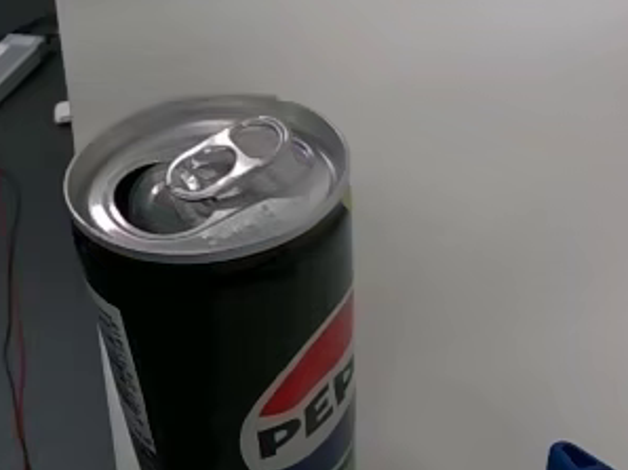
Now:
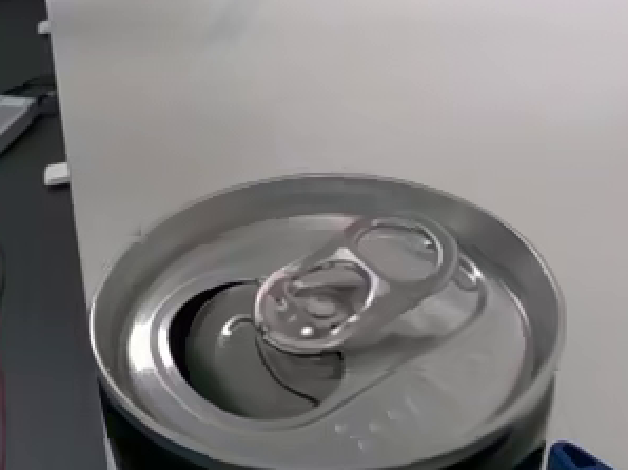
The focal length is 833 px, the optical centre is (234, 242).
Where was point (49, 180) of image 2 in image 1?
[59, 118]
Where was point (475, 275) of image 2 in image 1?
[308, 152]
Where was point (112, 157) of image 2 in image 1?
[106, 89]
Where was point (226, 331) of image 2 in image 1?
[154, 191]
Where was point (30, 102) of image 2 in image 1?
[39, 40]
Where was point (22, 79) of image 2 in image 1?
[30, 17]
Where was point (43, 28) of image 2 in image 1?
out of view
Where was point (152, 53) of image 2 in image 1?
out of view
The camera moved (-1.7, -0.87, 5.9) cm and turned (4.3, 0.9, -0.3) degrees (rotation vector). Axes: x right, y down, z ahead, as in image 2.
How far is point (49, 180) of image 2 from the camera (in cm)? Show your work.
In image 1: (59, 118)
Lens distortion: small
With the camera's turn undone = (59, 118) rotated by (-4.3, -0.9, 0.3) degrees = (47, 180)
Shift in x = 47 - 49 = -2 px, too small to triangulate
Depth by eye: about 202.2 cm
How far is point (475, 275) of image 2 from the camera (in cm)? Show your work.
In image 1: (308, 152)
Lens distortion: small
With the camera's turn undone = (308, 152) rotated by (-4.3, -0.9, 0.3) degrees = (295, 215)
Shift in x = 295 - 475 = -180 px
Pixels from centre = 295 - 234 = 61 px
Depth = (focal length * move right - pixels from centre * move ahead) / shift = (833 * (-1.7) - 61 * 5.9) / (-180) = (-1416.1 - 359.9) / (-180) = -1776 / (-180) = 9.9 cm
